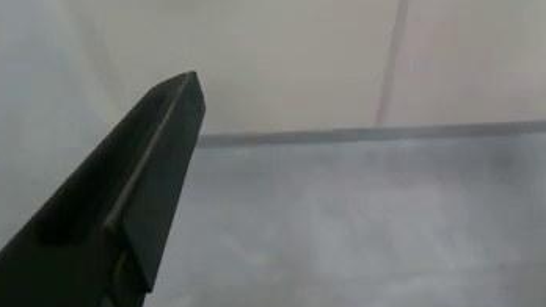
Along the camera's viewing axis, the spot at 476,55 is 71.0 centimetres out.
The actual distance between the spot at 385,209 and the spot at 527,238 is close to 26.2 centimetres.
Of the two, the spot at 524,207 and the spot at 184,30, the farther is the spot at 524,207.
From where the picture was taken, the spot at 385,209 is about 88.7 centimetres away.
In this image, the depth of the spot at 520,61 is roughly 72.1 centimetres.
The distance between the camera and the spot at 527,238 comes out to 84.8 centimetres.
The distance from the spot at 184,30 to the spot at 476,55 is 42.0 centimetres.
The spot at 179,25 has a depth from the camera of 65.5 centimetres.
